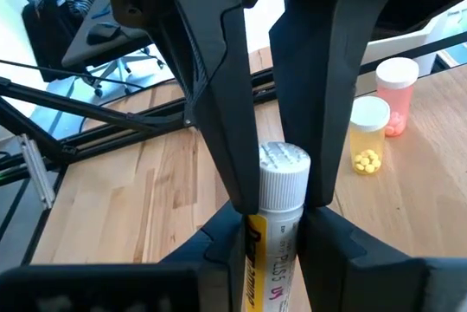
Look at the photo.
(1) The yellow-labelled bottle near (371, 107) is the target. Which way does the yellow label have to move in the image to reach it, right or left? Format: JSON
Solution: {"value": "right"}
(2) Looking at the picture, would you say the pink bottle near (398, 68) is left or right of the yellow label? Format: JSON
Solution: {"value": "right"}
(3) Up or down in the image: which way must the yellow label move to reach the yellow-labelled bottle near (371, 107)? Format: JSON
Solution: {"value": "up"}
